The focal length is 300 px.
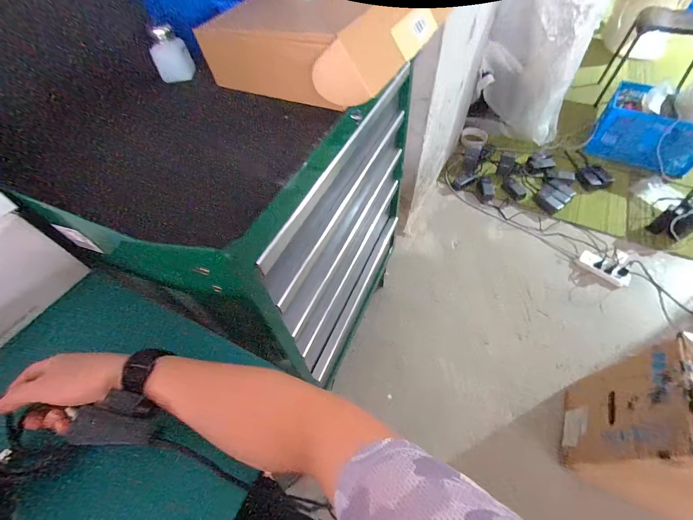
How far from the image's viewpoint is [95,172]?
1.349 feet

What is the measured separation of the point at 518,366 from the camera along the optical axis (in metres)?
1.045

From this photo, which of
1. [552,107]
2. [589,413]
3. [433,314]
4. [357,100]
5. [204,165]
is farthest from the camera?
[552,107]

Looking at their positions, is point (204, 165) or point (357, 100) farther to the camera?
point (204, 165)

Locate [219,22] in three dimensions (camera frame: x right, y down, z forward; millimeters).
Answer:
(-192, -359, 452)

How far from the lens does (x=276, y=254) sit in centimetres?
37.5

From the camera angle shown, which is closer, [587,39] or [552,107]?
[587,39]

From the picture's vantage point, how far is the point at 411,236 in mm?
1366

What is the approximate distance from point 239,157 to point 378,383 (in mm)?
818

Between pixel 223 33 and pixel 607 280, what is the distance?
1534 millimetres

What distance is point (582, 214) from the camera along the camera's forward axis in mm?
1444

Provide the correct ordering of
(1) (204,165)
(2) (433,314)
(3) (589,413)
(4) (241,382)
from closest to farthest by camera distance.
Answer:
1. (4) (241,382)
2. (1) (204,165)
3. (3) (589,413)
4. (2) (433,314)

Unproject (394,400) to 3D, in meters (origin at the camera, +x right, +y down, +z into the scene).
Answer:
(0.161, 0.475, 1.008)

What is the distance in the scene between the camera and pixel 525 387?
0.999 m

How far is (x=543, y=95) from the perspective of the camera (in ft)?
4.848

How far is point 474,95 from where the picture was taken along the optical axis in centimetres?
155.8

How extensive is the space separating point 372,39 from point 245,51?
225mm

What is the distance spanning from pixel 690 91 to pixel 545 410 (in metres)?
1.644

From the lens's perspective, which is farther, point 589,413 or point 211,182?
point 589,413

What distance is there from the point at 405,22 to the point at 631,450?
0.970m

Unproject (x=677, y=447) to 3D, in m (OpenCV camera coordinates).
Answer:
(0.617, 0.350, 0.557)

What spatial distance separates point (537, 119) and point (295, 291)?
1.725 meters

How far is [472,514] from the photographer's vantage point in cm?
16.4
